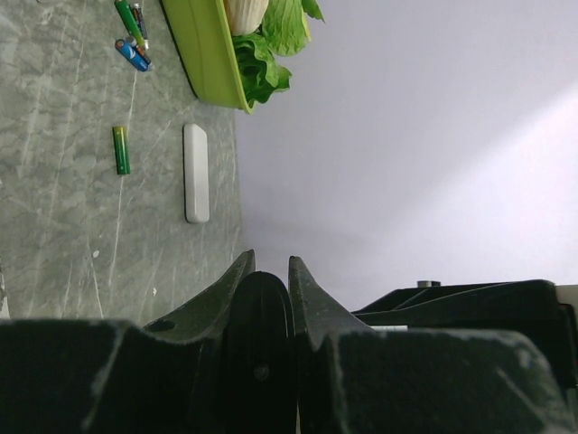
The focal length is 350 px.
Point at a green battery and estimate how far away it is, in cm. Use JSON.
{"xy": [119, 131], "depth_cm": 31.6}
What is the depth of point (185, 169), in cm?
47.3
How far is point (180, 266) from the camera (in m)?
0.450
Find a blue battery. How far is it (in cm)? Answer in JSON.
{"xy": [123, 47], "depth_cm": 32.5}
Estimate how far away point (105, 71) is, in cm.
30.7
